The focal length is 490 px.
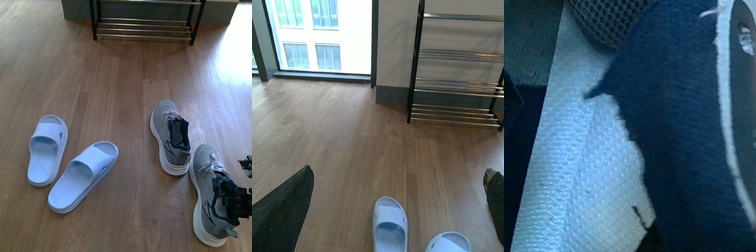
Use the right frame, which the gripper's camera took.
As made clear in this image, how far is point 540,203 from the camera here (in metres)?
0.14

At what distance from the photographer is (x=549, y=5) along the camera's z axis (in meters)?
0.13

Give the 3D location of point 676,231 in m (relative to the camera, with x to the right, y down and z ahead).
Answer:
(0.006, 0.014, 0.066)

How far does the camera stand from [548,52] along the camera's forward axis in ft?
0.46

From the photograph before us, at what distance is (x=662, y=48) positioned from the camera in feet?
0.21

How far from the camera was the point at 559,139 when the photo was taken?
142 mm

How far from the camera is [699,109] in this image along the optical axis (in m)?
0.06

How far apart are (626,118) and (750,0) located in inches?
1.05

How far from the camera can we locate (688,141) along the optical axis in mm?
64

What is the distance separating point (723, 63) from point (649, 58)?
10 millimetres

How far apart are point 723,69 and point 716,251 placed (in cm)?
2.4

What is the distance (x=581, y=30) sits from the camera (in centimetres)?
13.8

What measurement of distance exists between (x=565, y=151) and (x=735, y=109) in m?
0.08

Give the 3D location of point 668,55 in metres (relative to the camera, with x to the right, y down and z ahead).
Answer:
(0.005, -0.009, 0.064)

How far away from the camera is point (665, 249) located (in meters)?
0.07

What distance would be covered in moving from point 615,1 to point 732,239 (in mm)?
80

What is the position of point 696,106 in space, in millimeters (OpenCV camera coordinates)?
(9, -3, 63)

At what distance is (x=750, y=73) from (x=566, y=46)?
3.18 inches
